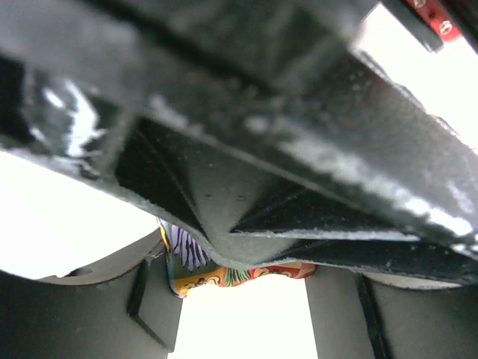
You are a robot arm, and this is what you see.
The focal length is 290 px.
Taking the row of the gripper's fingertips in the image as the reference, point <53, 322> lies below it.
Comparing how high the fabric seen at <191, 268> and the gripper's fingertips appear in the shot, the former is lower.
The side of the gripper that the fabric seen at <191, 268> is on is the left.
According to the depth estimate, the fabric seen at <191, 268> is 4.3 inches from the camera.
